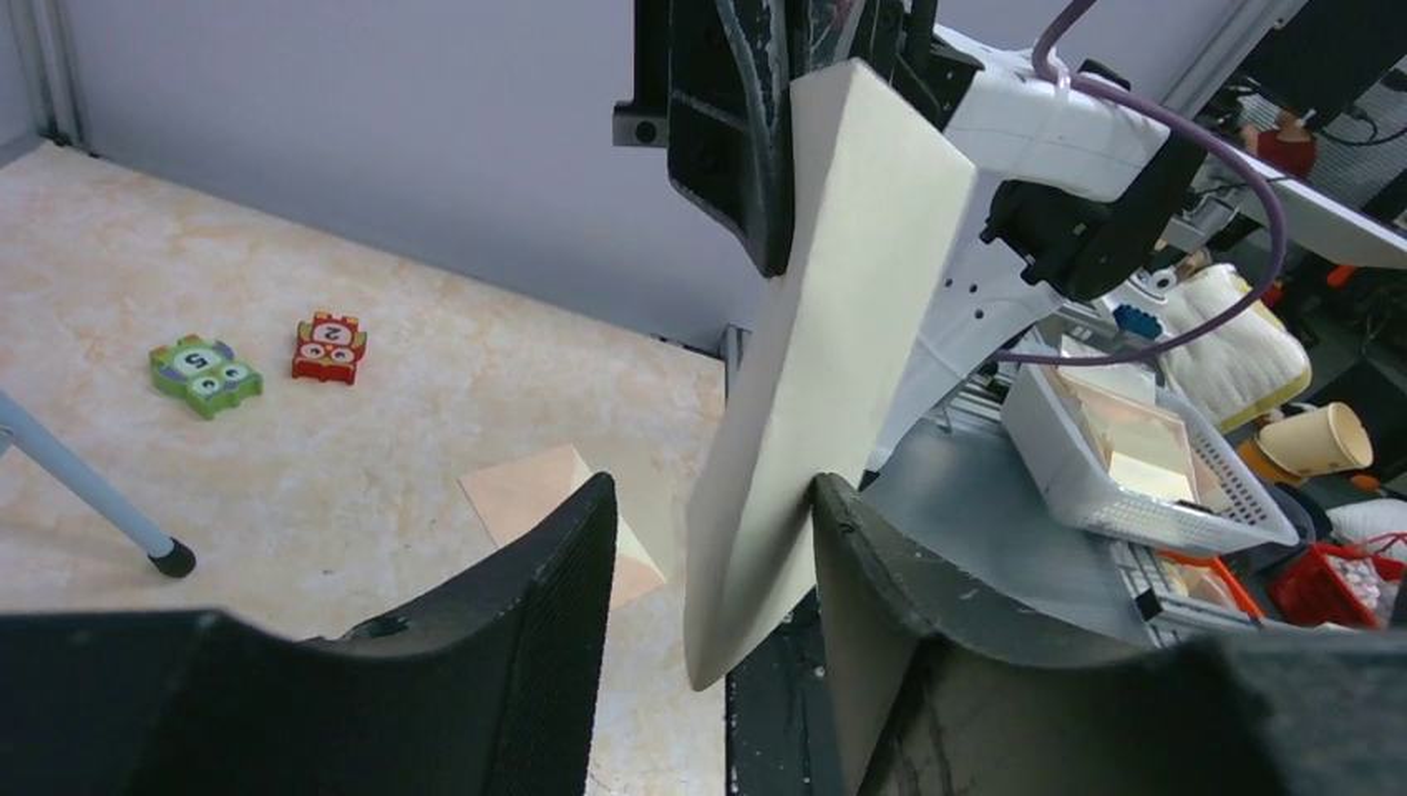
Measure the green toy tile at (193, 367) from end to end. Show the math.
Real size ~ 7.4 cm
Edge pixels: (161, 347), (244, 399)
Size in the image = sqrt((244 - 161)**2 + (399 - 347)**2) = 98 px
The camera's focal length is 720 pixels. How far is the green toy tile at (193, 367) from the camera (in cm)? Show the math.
Distance from the camera = focal length * real size / size in the image = 720 * 7.4 / 98 = 54.4 cm
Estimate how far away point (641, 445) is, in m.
0.704
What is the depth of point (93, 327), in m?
0.562
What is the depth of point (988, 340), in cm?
50.9
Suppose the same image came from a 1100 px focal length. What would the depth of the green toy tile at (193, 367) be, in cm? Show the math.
Distance from the camera = focal length * real size / size in the image = 1100 * 7.4 / 98 = 83.1 cm
